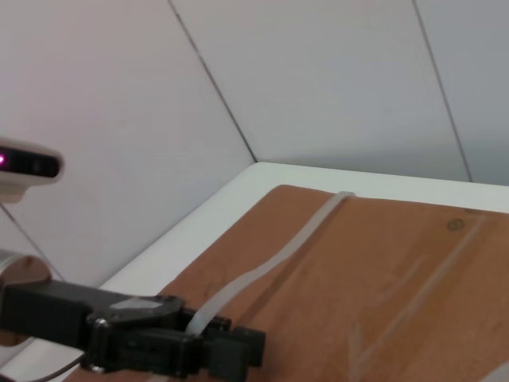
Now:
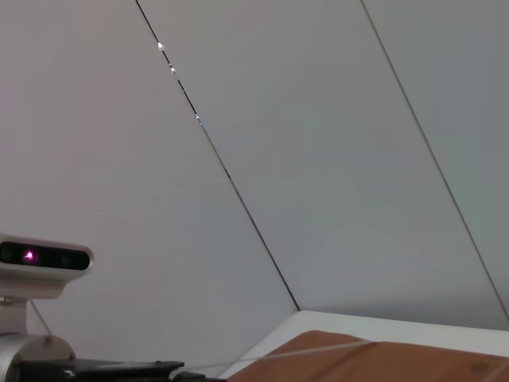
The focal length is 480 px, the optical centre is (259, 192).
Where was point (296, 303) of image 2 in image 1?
[252, 154]
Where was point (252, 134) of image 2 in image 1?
out of view
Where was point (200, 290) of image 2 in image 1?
[149, 141]
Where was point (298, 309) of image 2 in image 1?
[255, 161]
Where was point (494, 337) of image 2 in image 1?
[450, 187]
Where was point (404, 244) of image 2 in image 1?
[368, 91]
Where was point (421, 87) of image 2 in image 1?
out of view
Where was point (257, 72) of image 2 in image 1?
out of view
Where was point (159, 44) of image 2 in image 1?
out of view
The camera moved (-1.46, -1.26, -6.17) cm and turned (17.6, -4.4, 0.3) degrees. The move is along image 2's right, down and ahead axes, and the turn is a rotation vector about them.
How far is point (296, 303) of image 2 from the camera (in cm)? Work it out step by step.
Same point in image 1: (252, 154)
Lens distortion: small
Without the rotation = (252, 154) rotated by (-17.6, 4.4, -0.3) degrees = (290, 304)
Disparity in x = 290 - 296 = -6 px, too small to triangulate
Depth ≈ 102.2 cm
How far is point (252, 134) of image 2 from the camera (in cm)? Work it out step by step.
Same point in image 1: out of view, so can't triangulate
Depth ≈ 87.3 cm
